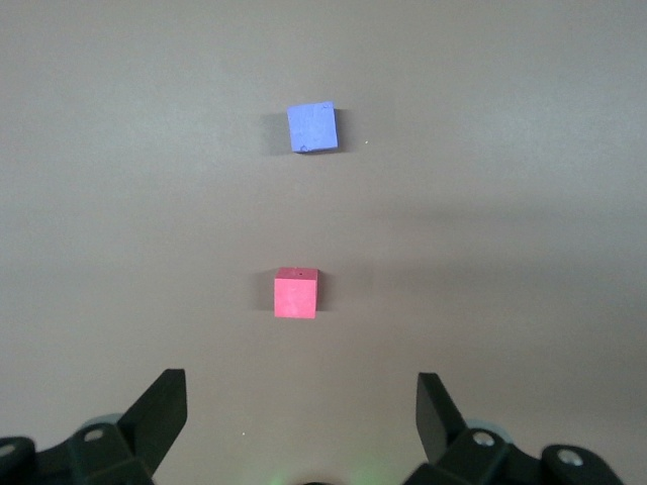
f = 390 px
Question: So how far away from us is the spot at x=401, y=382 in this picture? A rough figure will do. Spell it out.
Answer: sixty-five centimetres

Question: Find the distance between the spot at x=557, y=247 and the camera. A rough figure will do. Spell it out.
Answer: sixty centimetres

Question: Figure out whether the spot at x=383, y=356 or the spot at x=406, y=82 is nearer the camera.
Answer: the spot at x=406, y=82

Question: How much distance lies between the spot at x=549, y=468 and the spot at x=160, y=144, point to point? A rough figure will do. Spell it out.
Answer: sixty-one centimetres

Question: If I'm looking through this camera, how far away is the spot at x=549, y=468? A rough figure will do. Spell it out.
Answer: nine centimetres

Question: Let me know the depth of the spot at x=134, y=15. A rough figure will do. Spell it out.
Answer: fifty-five centimetres

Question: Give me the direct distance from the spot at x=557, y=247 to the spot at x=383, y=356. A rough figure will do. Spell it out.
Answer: thirty-two centimetres

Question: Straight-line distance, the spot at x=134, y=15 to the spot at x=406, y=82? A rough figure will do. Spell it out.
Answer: forty centimetres

